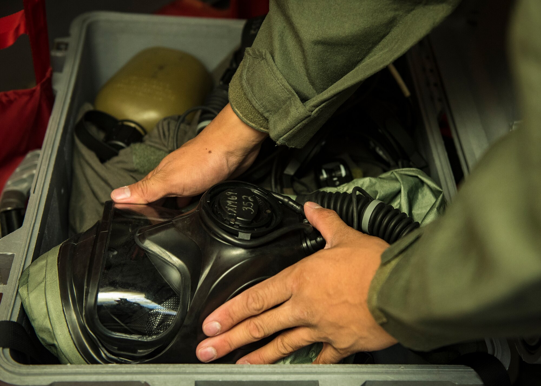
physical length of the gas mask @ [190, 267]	0.284 metres.
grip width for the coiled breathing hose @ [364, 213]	0.033 metres.
